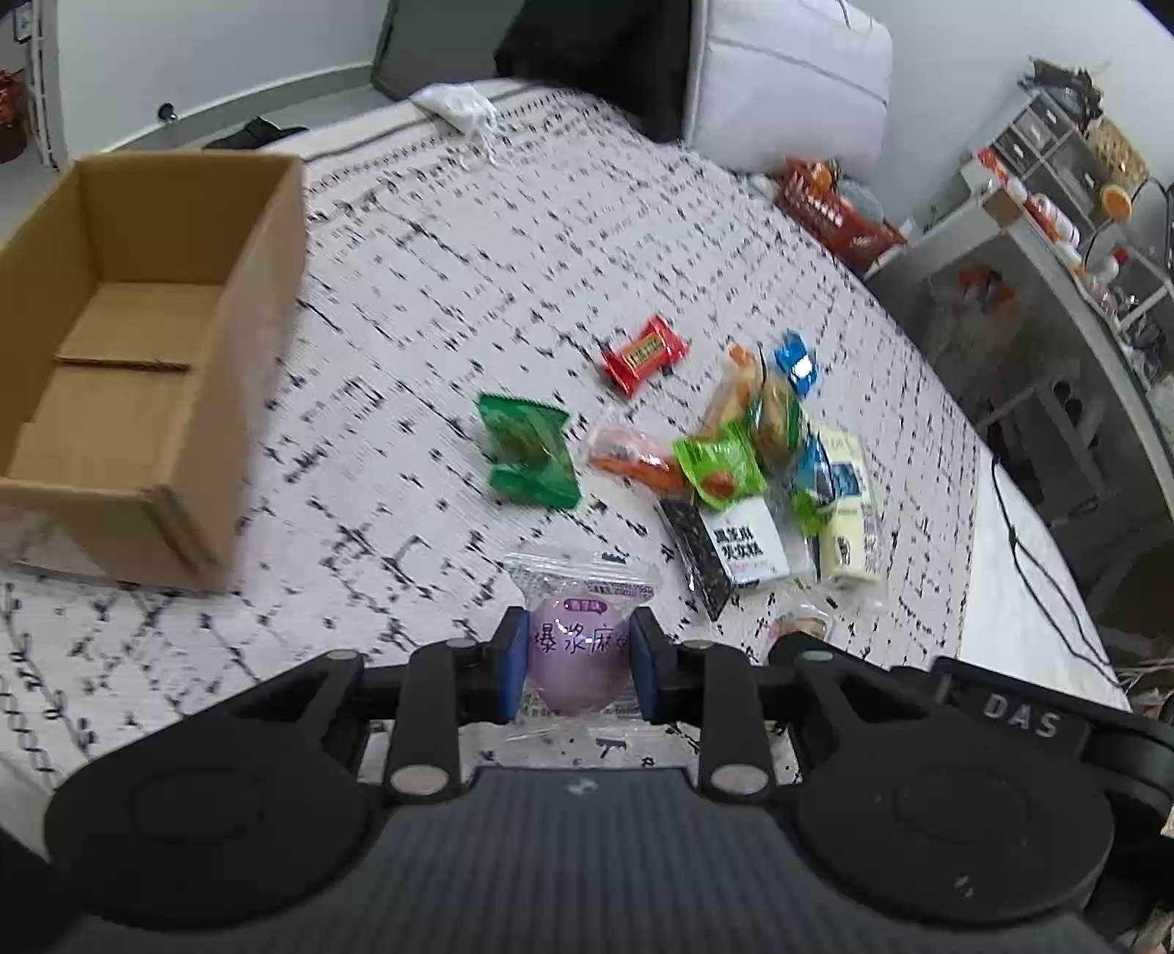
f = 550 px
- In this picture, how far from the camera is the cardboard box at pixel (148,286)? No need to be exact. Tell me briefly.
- Close to 25 cm.
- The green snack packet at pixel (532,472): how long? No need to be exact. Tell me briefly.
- I make the green snack packet at pixel (532,472) about 5 cm.
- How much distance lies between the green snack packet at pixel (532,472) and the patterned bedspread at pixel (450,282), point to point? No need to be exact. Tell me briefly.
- roughly 16 cm
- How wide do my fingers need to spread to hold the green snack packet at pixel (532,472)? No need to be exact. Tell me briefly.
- It measures about 3 cm.
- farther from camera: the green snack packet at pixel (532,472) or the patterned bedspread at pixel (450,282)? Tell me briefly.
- the patterned bedspread
